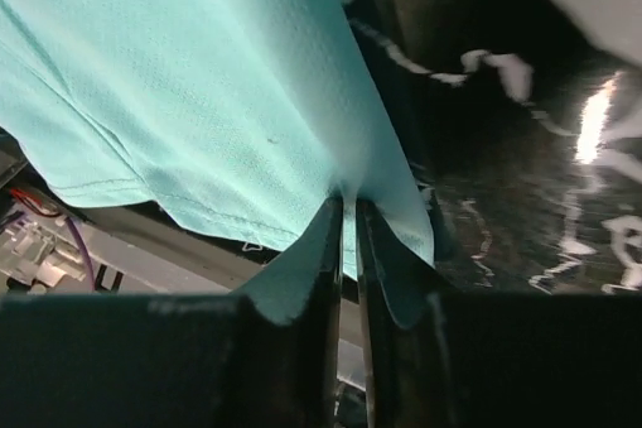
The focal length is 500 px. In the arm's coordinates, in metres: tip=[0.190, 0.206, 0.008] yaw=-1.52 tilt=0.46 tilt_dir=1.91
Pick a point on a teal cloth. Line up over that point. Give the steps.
Teal cloth: pixel (145, 22)
Spot straight below the gripper: (350, 204)
Offset right in the image ≈ -0.049 m
Offset up in the image ≈ 0.058 m
Image right, in the arm's axes = (cos(yaw), sin(yaw)) = (cos(-1.52), sin(-1.52)) = (0.051, -0.999)
Image up, in the arm's axes = (-sin(yaw), cos(yaw)) = (0.999, 0.051)
Move = offset right × image right + offset up × image up = -0.049 × (0.051, -0.999) + 0.058 × (0.999, 0.051) = (0.055, 0.052) m
Goal = tip + move = (0.190, 0.206) + (0.055, 0.052) = (0.245, 0.258) m
Distance to move = √(0.055² + 0.052²) = 0.076 m
Lined up already (within 0.02 m)? 0.076 ≥ 0.02, so no
